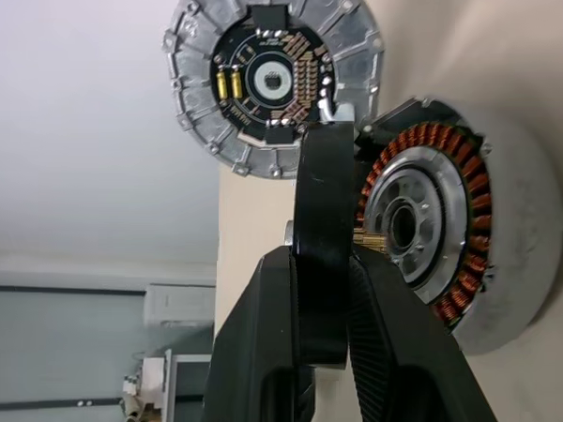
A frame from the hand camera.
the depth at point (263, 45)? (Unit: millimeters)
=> 148
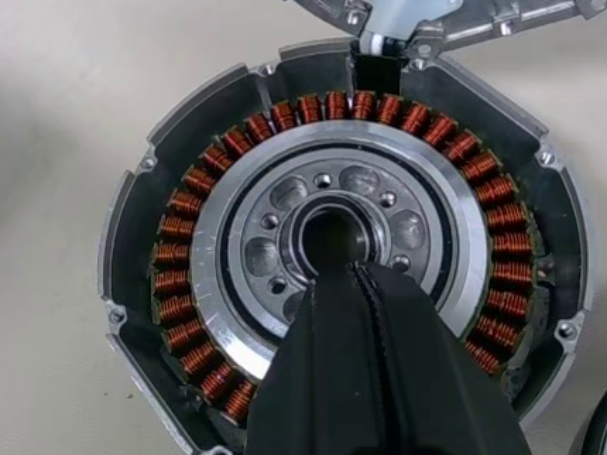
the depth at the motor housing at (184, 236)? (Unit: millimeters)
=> 117
